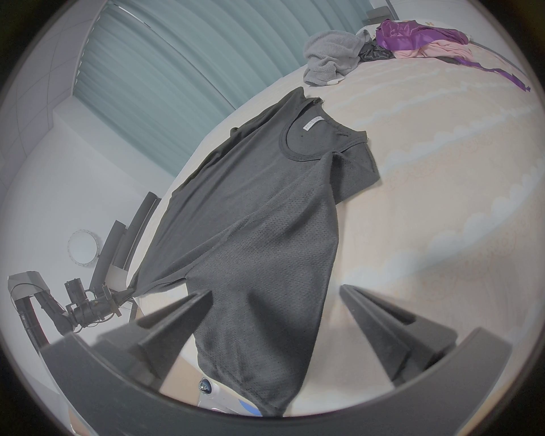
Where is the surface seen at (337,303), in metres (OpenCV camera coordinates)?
(0.041, 0.053, 0.079)

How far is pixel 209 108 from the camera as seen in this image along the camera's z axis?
1.277 metres

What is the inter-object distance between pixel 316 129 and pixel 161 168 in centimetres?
276.7

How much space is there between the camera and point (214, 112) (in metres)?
1.318

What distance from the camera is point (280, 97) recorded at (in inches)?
15.81

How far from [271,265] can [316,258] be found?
35 millimetres

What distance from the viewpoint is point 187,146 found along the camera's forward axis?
66.96 inches

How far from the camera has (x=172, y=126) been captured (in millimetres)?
1433

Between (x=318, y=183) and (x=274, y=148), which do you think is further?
(x=274, y=148)

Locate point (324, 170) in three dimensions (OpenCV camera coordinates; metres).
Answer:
(0.041, -0.037, 0.108)

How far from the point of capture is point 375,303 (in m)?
0.059

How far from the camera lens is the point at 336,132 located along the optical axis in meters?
0.148

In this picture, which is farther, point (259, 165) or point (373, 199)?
point (259, 165)

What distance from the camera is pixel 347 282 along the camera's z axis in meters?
0.081

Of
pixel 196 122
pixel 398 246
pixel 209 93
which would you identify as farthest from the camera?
pixel 196 122

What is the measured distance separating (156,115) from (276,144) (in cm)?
212.6

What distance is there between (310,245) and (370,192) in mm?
61

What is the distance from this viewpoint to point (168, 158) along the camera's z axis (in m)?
1.876

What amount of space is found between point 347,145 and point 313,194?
73 mm

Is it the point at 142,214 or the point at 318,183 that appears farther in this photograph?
the point at 142,214

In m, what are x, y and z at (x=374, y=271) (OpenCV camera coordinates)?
(0.060, 0.031, 0.073)

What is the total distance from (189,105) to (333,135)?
185.1 cm

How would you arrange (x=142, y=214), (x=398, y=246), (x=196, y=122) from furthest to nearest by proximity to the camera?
1. (x=142, y=214)
2. (x=196, y=122)
3. (x=398, y=246)
